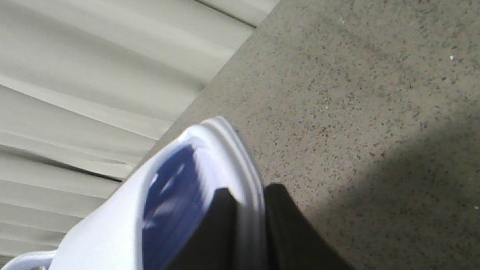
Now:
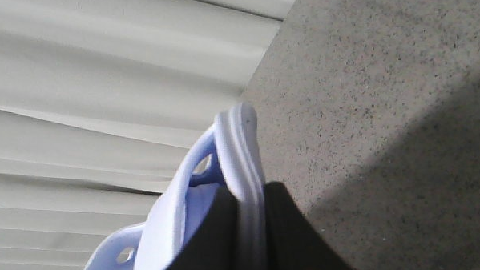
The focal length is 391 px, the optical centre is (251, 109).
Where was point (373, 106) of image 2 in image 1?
[330, 126]
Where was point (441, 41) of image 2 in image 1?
[399, 80]
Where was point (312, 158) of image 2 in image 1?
[264, 163]
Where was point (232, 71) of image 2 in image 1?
[197, 66]
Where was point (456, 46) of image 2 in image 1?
[411, 87]
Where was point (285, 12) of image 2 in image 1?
[259, 20]
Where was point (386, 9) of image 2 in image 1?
[356, 40]
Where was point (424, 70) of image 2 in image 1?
[380, 103]
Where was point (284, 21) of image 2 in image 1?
[256, 28]
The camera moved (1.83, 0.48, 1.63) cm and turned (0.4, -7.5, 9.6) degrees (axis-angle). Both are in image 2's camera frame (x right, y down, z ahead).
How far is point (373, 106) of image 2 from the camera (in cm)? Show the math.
Match in image 1: (330, 126)
Lens distortion: small
Without the rotation = (330, 126) rotated by (-0.4, 7.5, -9.6) degrees = (387, 111)
Disparity in x = 387 - 373 = 14 px
Pixels from centre = 387 - 251 = 136 px
Depth = (focal length · move right - pixels from centre · move ahead) / disparity = (391 · 1.83 - 136 · 1.63) / 14 = (715.53 - 221.68) / 14 = 493.85 / 14 = 35.3 cm
